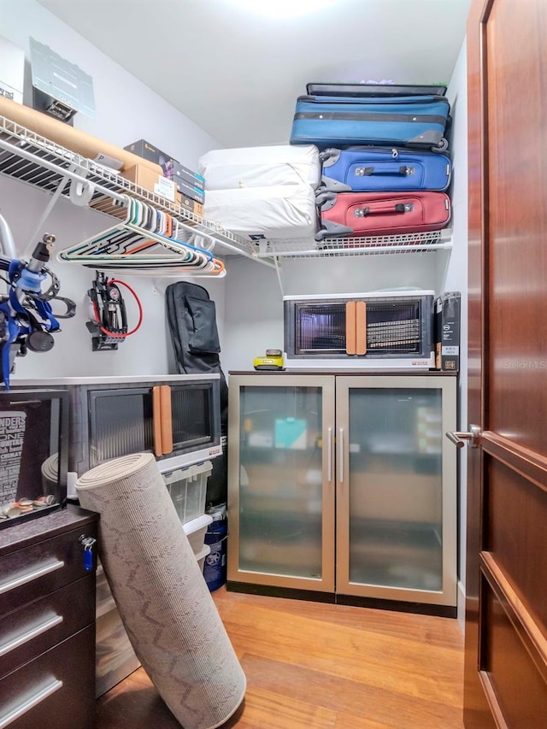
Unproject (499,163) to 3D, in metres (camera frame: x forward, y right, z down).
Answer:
(0.97, 0.53, -0.47)

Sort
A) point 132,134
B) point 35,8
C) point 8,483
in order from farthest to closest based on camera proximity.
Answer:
point 132,134, point 35,8, point 8,483

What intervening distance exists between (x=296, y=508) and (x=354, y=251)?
1.39 m

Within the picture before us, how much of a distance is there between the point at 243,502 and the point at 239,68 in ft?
7.13

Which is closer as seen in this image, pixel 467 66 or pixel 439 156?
pixel 467 66

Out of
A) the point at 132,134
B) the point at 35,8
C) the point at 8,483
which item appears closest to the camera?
the point at 8,483

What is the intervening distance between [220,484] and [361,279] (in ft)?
4.78

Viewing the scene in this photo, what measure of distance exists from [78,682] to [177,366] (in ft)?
4.56

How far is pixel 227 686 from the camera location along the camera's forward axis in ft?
4.29

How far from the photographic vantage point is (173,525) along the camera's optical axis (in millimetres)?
1299

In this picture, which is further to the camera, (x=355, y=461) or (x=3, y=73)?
(x=355, y=461)

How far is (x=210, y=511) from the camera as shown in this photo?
2150 mm

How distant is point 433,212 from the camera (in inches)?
79.5

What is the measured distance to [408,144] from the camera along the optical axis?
2021mm

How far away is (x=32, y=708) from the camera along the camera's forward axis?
1.00 meters

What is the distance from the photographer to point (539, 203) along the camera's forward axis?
0.77 m

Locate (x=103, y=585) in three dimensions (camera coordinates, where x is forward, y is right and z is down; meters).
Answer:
(1.42, -0.58, 0.76)

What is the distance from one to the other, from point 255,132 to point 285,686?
9.08ft

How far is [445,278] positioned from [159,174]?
150 centimetres

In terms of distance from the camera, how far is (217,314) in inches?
106

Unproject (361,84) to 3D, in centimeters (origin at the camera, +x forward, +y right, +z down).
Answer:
(201, 42, -136)

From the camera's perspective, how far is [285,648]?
66.6 inches
